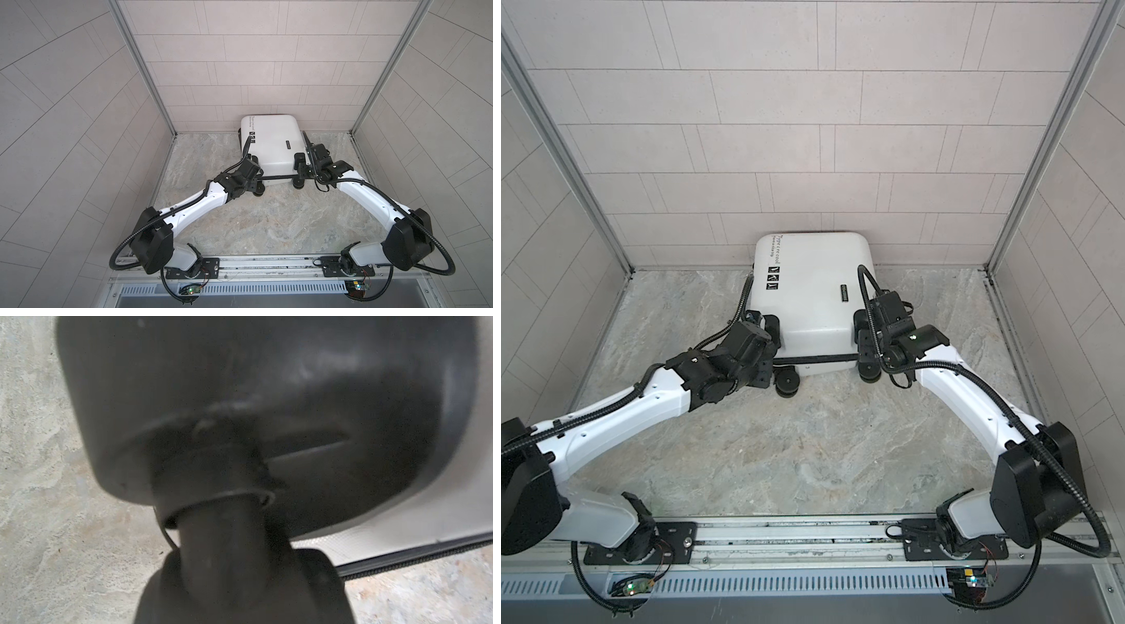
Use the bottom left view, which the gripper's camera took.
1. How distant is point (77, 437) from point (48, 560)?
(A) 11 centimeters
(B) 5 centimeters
A
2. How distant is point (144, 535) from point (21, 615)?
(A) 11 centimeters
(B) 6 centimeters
A
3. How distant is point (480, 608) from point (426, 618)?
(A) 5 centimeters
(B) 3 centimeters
A
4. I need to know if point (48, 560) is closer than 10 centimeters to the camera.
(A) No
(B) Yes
A
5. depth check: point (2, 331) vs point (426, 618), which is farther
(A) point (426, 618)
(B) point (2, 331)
B
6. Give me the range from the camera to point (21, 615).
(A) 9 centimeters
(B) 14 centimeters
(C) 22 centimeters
C
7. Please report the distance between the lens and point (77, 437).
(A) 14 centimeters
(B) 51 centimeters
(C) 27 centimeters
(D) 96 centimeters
C
